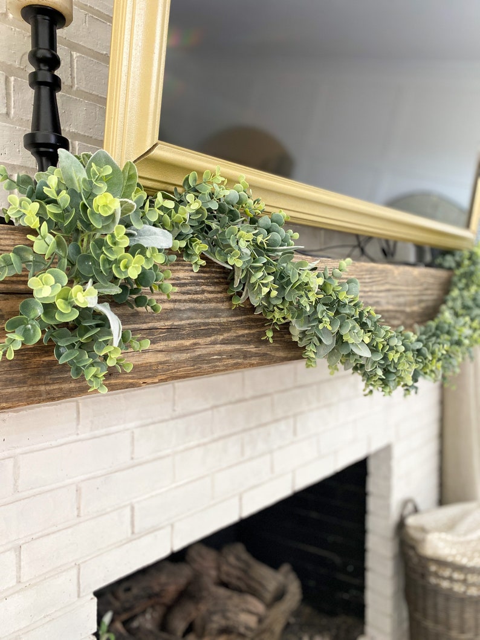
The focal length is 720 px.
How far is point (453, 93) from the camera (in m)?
1.634
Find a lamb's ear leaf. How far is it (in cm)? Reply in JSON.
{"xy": [151, 237], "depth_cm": 87.2}
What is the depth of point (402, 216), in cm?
155.7
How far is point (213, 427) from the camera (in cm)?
137.2
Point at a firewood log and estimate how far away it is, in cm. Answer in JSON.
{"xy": [249, 574], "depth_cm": 183.4}
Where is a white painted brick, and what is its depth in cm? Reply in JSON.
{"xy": [74, 460], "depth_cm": 113.8}
